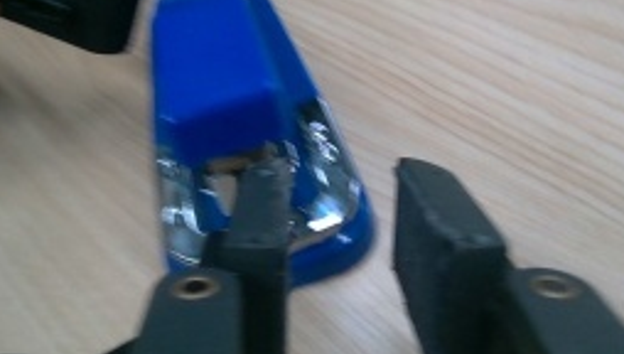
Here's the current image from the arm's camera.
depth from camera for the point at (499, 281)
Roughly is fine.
approx. 3 in
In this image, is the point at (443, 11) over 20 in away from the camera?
no
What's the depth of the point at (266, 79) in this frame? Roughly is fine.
approx. 4 in
